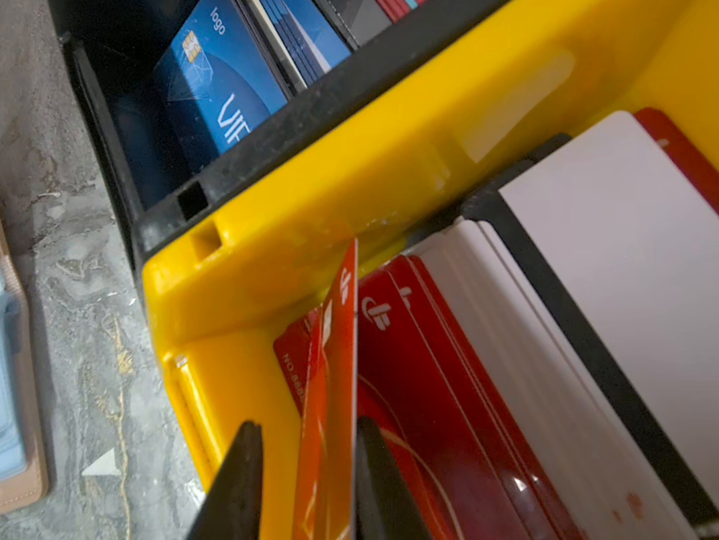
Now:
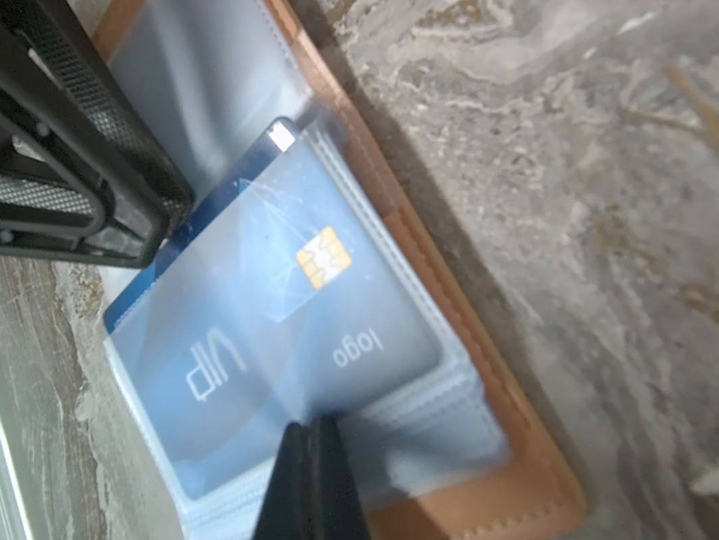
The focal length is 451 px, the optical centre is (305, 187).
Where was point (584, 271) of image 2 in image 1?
[76, 384]
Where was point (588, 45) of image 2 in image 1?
[99, 296]
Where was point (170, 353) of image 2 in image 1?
out of view
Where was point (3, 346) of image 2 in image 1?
out of view
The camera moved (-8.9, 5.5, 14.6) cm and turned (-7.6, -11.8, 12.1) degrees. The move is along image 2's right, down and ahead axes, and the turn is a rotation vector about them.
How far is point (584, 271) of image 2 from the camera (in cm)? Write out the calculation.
In image 1: (76, 384)
Lens distortion: small, but non-square pixels can throw off triangulation
Estimated depth ~ 7.7 cm
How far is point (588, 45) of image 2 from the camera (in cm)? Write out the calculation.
In image 1: (99, 296)
Lens distortion: small, but non-square pixels can throw off triangulation
Estimated depth ~ 7.7 cm
